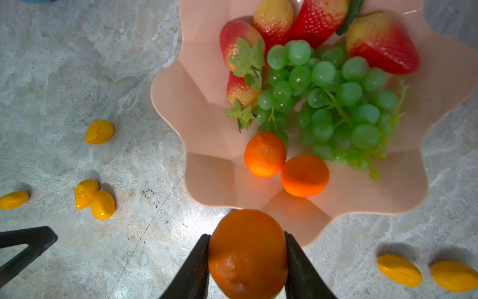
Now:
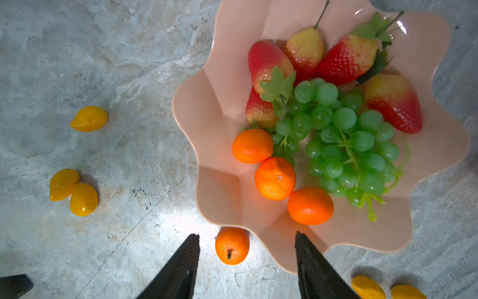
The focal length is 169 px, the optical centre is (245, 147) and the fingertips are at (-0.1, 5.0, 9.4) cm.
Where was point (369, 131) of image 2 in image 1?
[354, 82]
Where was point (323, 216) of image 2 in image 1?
[319, 185]
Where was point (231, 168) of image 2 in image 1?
[223, 153]
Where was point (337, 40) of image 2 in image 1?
out of view
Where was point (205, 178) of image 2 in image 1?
[194, 164]
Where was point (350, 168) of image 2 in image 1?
[344, 128]
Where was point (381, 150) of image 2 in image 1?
[375, 100]
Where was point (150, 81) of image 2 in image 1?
[144, 88]
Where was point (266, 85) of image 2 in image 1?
[234, 59]
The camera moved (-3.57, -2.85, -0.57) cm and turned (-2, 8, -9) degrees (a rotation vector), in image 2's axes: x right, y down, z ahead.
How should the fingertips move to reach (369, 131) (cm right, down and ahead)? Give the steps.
Match in image 1: (354, 82)
Lens distortion: small
Corrected for the turn = (354, 82) rotated by (2, -8, 9) degrees = (333, 96)
Disparity in x = 333 - 369 = -36 px
Pixels from centre = 333 - 245 = 88 px
Depth = (focal length × move right - pixels from centre × move ahead) / disparity = (169 × (-3.57) - 88 × (-0.57)) / (-36) = (-603.33 - (-50.16)) / (-36) = -553.17 / (-36) = 15.4 cm
Right of the camera ≈ 11.3 cm
Down from the camera ≈ -1.3 cm
From the fingertips = (right, down, depth) - fingertips = (11.3, -1.3, 15.4) - (-0.1, 5.0, 9.4) = (11.4, -6.3, 6.0) cm
Would closing now pinch that exact spot? no
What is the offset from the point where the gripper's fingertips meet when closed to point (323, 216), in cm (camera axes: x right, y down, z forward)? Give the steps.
Match in image 1: (319, 185)
Lens distortion: small
Corrected for the turn = (319, 185) rotated by (2, -8, 9) degrees = (286, 186)
Disparity in x = 286 - 323 = -37 px
Pixels from centre = 286 - 245 = 41 px
Depth = (focal length × move right - pixels from centre × move ahead) / disparity = (169 × (-3.57) - 41 × (-0.57)) / (-37) = (-603.33 - (-23.37)) / (-37) = -579.96 / (-37) = 15.7 cm
Right of the camera ≈ 7.2 cm
Down from the camera ≈ 6.1 cm
From the fingertips = (right, down, depth) - fingertips = (7.2, 6.1, 15.7) - (-0.1, 5.0, 9.4) = (7.3, 1.1, 6.3) cm
Would closing now pinch that exact spot? no
